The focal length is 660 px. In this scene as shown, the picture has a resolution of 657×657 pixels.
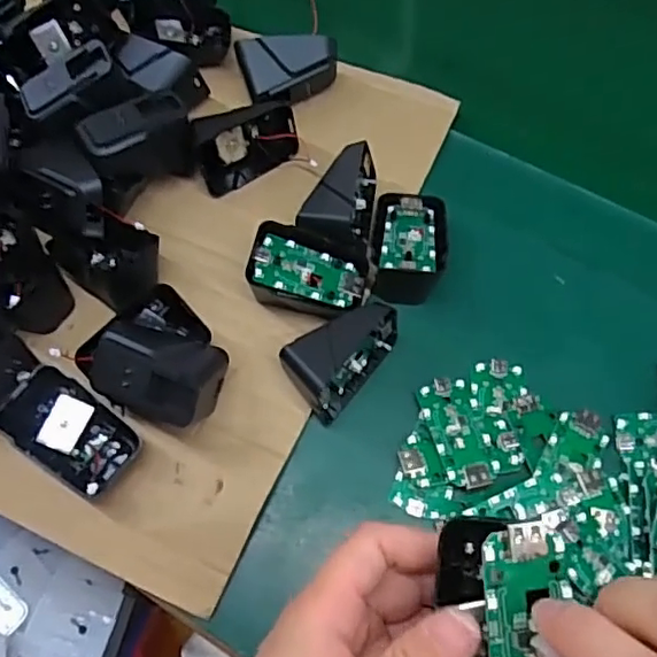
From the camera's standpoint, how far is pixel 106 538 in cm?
35.2

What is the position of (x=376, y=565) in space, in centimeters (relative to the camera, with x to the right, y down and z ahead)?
(1.7, 8.5, 23.6)

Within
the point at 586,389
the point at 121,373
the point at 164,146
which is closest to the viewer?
the point at 121,373

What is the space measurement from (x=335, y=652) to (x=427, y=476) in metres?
0.149

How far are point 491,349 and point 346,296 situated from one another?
3.63 inches

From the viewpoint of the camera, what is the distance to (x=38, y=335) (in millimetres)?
402

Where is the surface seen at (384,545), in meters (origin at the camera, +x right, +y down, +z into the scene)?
(0.020, 0.079, 0.240)

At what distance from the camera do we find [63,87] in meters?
0.407

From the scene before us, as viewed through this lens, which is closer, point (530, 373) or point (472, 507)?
point (472, 507)

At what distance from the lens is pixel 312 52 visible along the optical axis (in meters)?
0.437

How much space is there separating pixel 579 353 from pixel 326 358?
15.5cm

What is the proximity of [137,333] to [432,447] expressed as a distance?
0.565 ft

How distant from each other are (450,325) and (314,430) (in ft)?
0.343

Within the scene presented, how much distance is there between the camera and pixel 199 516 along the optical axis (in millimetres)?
350

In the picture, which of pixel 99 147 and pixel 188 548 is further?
pixel 99 147

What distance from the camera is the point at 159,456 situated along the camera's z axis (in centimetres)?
36.2

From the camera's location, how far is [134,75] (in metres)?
0.445

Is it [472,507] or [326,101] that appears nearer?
[472,507]

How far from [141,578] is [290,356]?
5.50 inches

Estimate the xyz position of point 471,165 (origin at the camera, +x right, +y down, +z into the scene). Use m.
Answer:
(0.096, -0.109, 0.440)

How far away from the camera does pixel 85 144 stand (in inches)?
15.57

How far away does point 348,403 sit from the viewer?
379 mm

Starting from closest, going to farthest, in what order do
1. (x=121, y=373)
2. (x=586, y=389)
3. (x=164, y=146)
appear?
(x=121, y=373) < (x=586, y=389) < (x=164, y=146)
